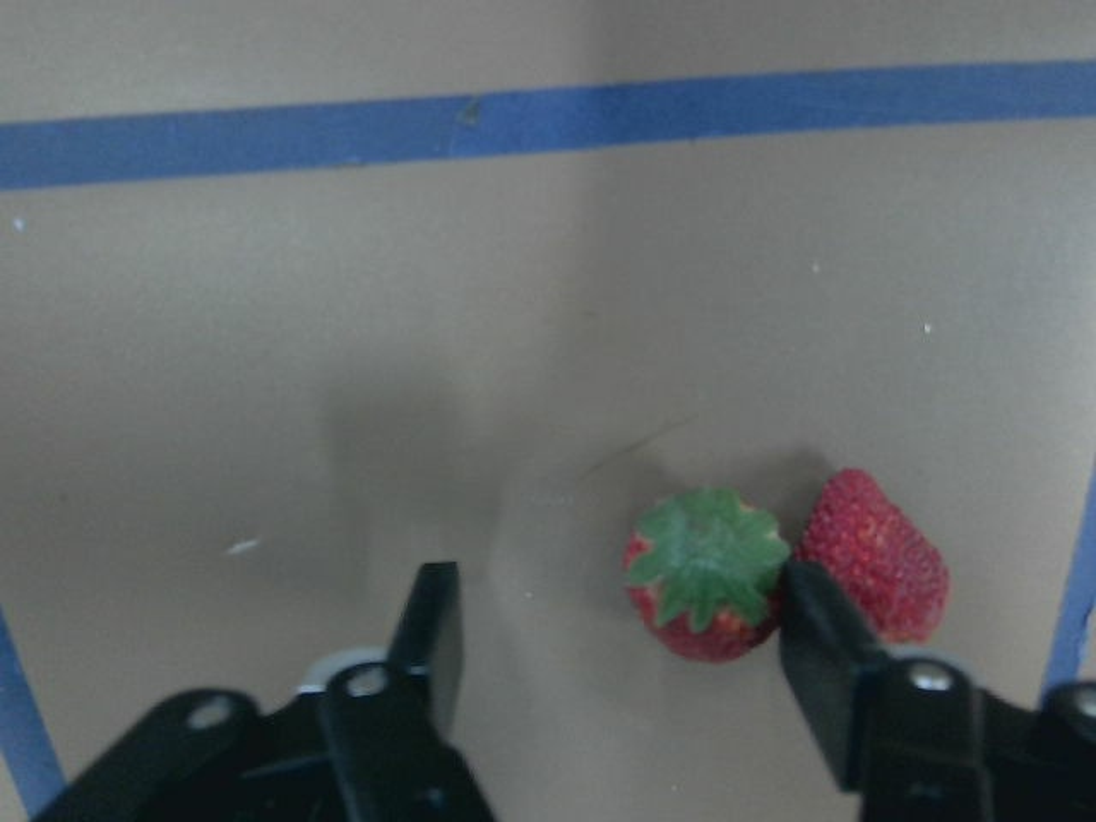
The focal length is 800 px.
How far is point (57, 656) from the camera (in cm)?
15.7
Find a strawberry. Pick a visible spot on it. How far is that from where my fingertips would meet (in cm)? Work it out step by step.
Where the fingertips would meet: at (619, 602), depth ≈ 15.9 cm
Strawberry: at (706, 555), depth ≈ 14.2 cm
Ahead = object depth − fingertip depth = 14.2 − 15.9 = -1.7 cm
Right of the fingertips ≈ 1.4 cm
Down from the fingertips ≈ -1.3 cm
Total distance = √(ahead² + right² + down²) = √((-1.7)² + 1.4² + (-1.3)²) = 2.6 cm
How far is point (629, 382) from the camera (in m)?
0.154
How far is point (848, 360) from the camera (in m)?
0.160
